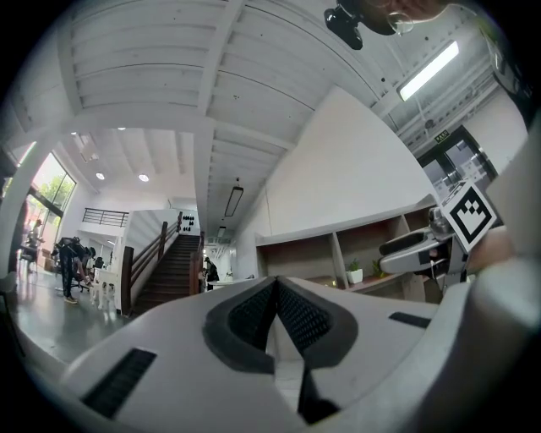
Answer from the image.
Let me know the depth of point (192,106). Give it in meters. approx. 1.064 meters
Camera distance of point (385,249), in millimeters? approx. 206 millimeters
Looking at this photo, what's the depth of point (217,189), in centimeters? approx. 256.8 centimeters
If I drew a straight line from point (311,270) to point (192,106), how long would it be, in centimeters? approx. 194.6 centimeters
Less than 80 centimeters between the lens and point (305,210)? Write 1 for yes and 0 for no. 0
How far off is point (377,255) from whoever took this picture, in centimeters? approx. 46.2 centimeters
